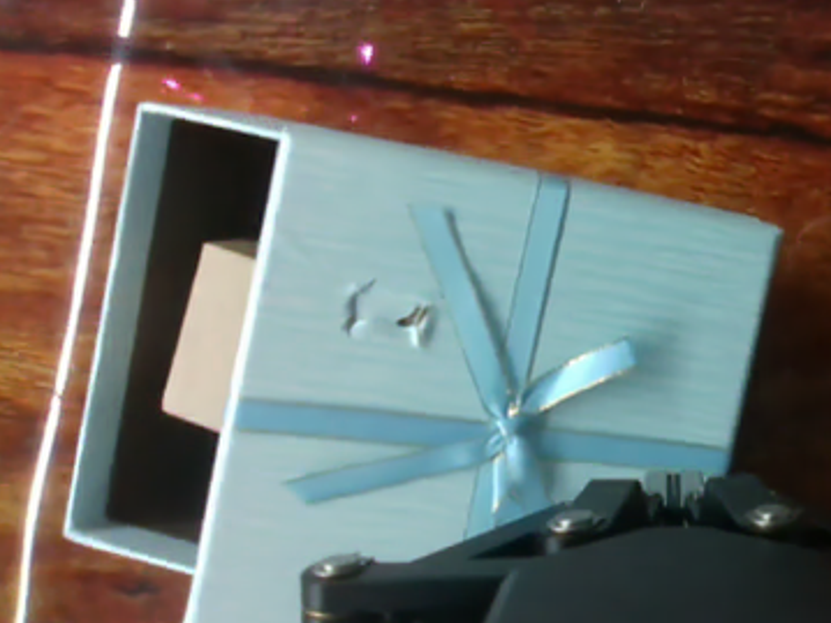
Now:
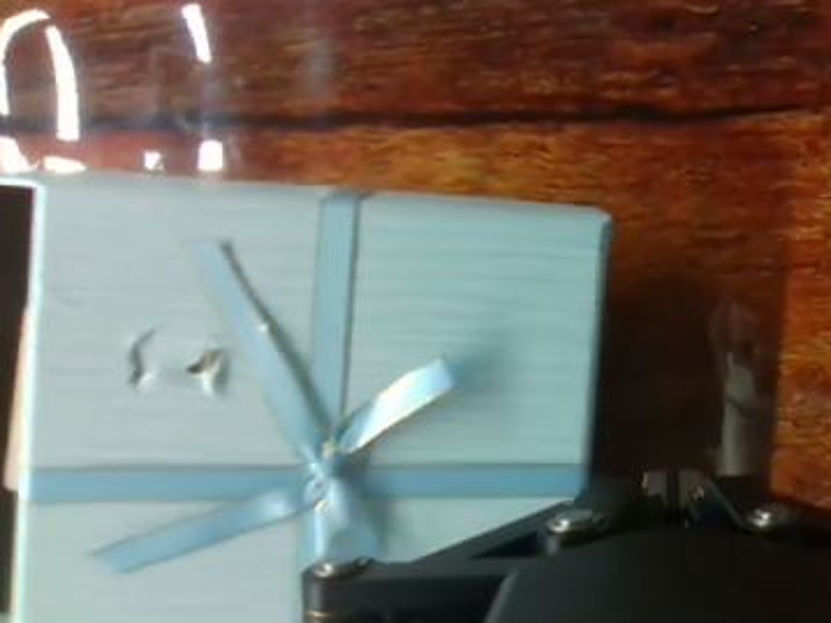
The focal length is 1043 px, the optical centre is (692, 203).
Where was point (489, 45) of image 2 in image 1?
[657, 50]
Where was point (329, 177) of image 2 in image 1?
[485, 152]
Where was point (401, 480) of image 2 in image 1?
[572, 444]
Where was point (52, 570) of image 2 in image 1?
[246, 494]
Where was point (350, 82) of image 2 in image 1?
[517, 66]
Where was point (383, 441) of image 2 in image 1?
[562, 407]
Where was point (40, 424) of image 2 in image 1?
[256, 358]
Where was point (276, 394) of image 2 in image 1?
[473, 355]
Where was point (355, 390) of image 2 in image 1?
[542, 358]
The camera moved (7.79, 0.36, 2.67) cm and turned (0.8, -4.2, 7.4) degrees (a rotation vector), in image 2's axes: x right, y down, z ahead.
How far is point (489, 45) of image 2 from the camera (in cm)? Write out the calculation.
Match in image 1: (657, 50)
Lens distortion: small
Without the rotation = (657, 50) rotated by (-0.8, 4.2, -7.4) degrees = (715, 66)
Shift in x = 715 - 489 = 226 px
Pixels from centre = 715 - 692 = 23 px
Depth = (focal length * move right - pixels from centre * move ahead) / shift = (1043 * 7.79 - 23 * 2.67) / 226 = (8124.97 - 61.41) / 226 = 8063.56 / 226 = 35.7 cm
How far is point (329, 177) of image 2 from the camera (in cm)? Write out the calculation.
Match in image 1: (485, 152)
Lens distortion: small
Without the rotation = (485, 152) rotated by (-0.8, 4.2, -7.4) degrees = (560, 189)
Shift in x = 560 - 329 = 231 px
Pixels from centre = 560 - 692 = -132 px
Depth = (focal length * move right - pixels from centre * move ahead) / shift = (1043 * 7.79 - (-132) * 2.67) / 231 = (8124.97 - (-352.44)) / 231 = 8477.41 / 231 = 36.7 cm
